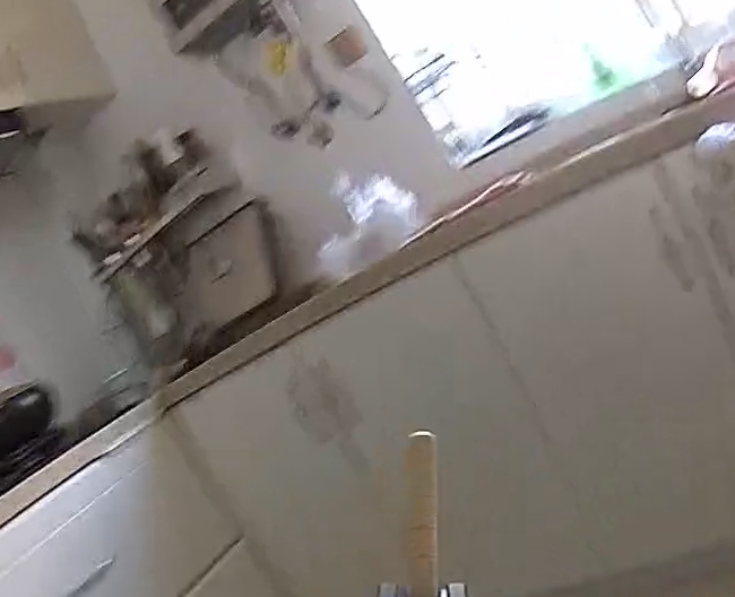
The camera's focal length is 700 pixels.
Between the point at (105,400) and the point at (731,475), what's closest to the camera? point at (731,475)
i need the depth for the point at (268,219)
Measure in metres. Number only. 1.89
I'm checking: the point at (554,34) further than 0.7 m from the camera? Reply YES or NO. YES
